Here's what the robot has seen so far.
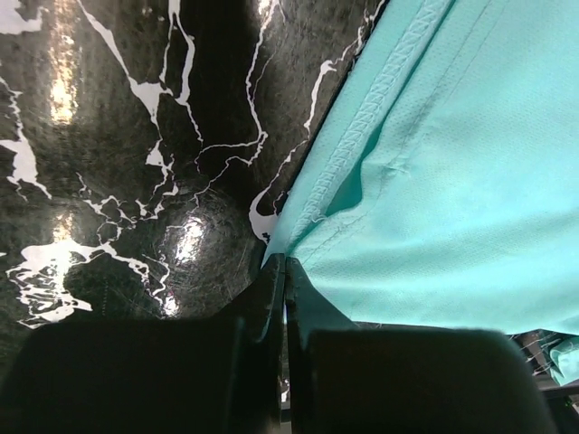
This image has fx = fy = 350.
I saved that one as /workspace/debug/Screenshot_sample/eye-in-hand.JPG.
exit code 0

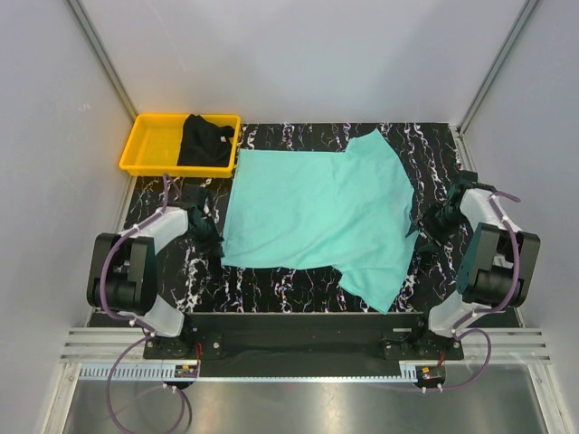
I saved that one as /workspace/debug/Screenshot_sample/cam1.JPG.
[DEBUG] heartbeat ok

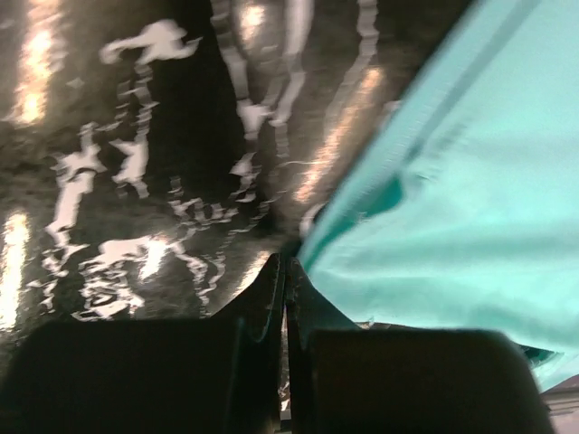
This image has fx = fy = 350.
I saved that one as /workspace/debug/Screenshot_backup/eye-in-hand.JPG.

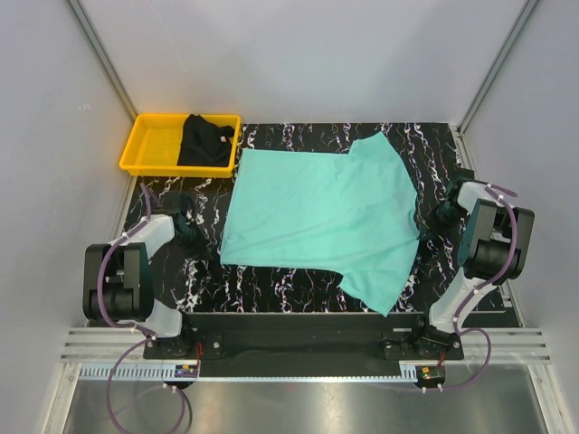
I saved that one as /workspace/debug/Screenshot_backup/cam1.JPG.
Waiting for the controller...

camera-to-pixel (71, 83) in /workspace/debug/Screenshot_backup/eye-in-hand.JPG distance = 0.10 metres
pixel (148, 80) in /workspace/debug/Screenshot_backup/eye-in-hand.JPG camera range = 0.10 metres
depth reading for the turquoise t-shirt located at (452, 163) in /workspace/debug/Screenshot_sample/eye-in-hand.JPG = 0.14 metres
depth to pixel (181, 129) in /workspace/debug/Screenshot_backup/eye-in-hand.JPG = 0.11 metres
